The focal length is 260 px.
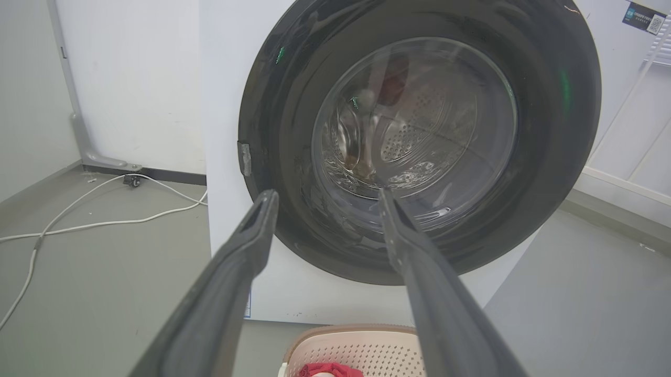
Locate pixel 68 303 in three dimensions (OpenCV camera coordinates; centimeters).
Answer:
(-63.5, 29.8, 57.1)

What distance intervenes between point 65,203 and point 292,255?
0.961m

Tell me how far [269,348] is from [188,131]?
2.751 feet

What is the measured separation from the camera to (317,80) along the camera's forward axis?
0.331 metres

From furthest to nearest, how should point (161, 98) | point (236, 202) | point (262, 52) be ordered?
point (161, 98), point (236, 202), point (262, 52)

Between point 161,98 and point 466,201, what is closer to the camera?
point 466,201

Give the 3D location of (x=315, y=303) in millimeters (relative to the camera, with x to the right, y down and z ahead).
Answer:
(-43, 272, 558)

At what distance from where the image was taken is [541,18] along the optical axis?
28.1cm

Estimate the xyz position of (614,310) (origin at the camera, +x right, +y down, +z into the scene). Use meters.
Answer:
(0.918, 0.434, 0.784)

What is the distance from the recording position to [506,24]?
0.955 feet

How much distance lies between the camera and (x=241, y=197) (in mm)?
411

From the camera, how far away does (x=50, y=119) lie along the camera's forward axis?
0.807 meters

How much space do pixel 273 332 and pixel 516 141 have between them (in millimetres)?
625

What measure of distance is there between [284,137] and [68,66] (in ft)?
3.387

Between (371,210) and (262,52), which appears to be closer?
(262,52)

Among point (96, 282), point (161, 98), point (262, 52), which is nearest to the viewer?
point (262, 52)

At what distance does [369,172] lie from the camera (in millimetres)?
456

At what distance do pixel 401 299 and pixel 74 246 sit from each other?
93.0cm

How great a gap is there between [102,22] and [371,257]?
108.1 centimetres

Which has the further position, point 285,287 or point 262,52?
point 285,287

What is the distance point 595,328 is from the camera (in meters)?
0.717

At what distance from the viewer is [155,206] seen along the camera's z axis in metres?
0.941

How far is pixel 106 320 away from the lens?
0.554m
